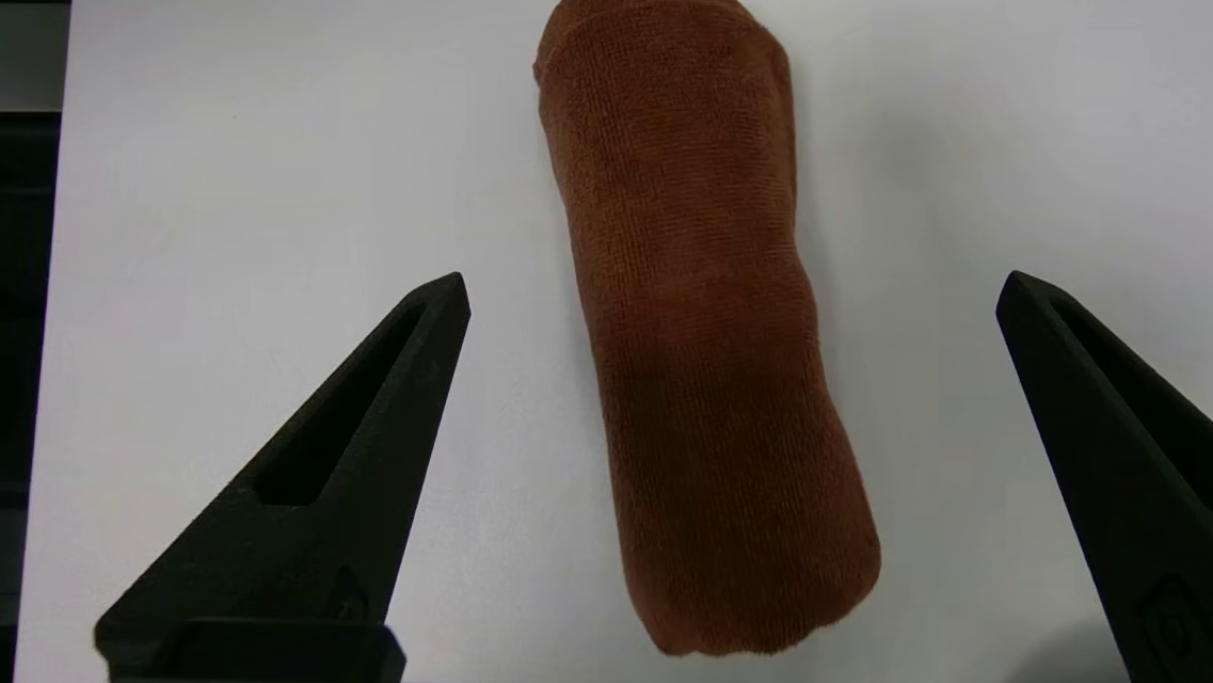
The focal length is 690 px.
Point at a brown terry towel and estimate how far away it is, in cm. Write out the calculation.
Pixel: (748, 540)
Edges: (589, 330), (810, 290)
Span in the image = sqrt((810 - 589)**2 + (330 - 290)**2) = 225 px
Real span ~ 5.4 cm
Depth = focal length * real span / span in the image = 690 * 5.4 / 225 = 16.6 cm
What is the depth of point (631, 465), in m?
0.160
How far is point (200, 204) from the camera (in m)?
0.209
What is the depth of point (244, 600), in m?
0.061
